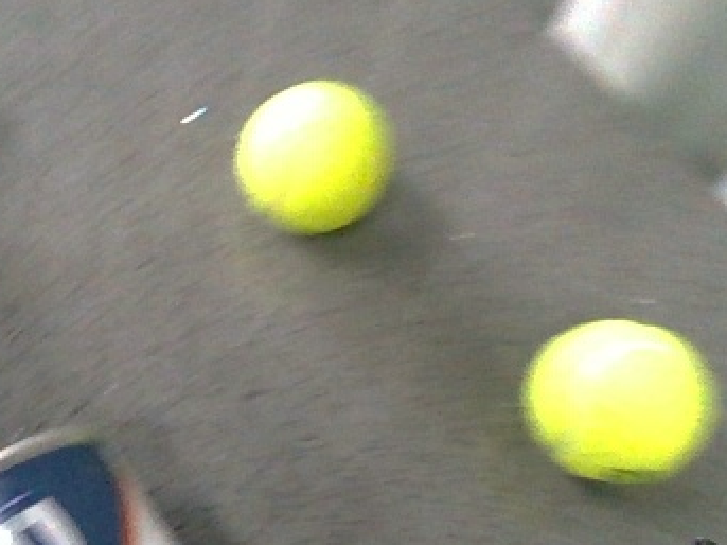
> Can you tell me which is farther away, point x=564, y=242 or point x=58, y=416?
point x=564, y=242
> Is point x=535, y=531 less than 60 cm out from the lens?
yes
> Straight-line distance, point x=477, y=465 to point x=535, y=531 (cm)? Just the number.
3.6
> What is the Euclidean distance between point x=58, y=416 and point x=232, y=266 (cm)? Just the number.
11.6
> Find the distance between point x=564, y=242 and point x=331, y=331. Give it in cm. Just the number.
14.6
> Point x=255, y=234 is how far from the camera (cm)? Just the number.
42.7
